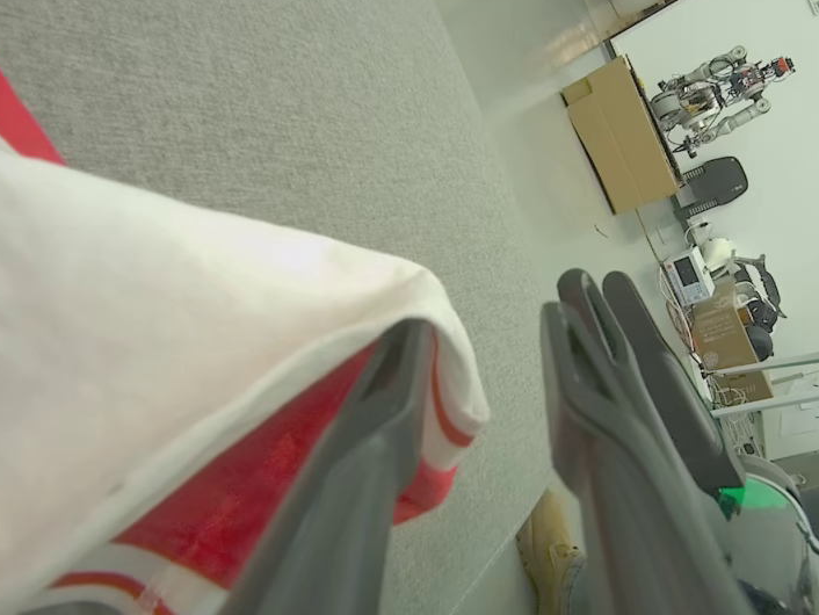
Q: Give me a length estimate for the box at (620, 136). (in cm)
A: 57
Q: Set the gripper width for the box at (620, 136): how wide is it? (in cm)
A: 28
